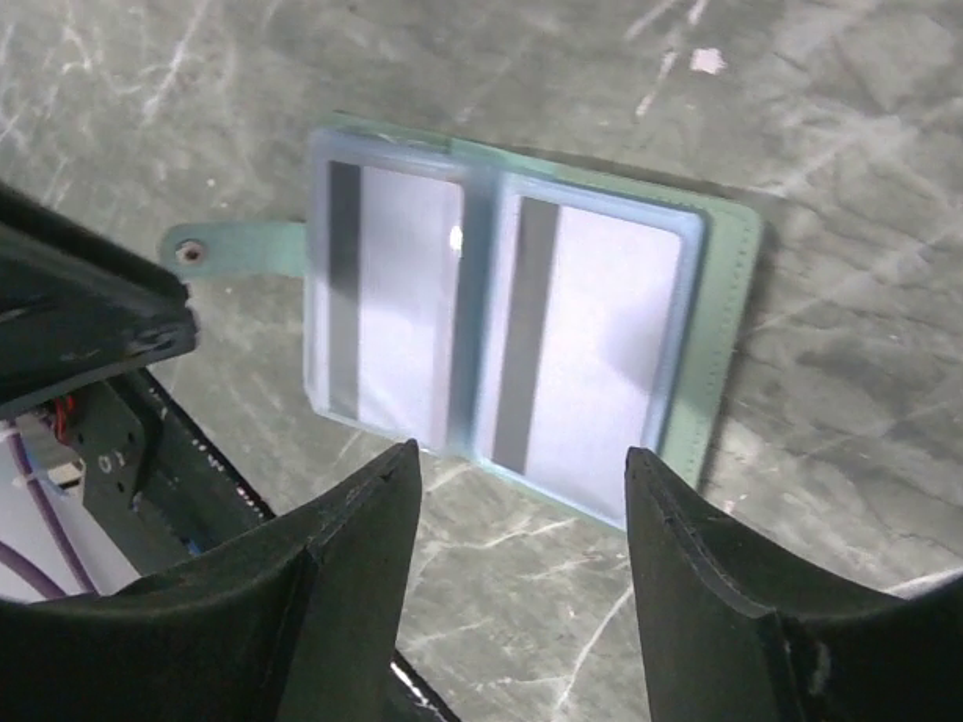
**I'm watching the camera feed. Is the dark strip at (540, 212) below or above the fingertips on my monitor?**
above

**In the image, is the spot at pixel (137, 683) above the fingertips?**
no

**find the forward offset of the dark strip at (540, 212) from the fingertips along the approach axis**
about 0.075 metres

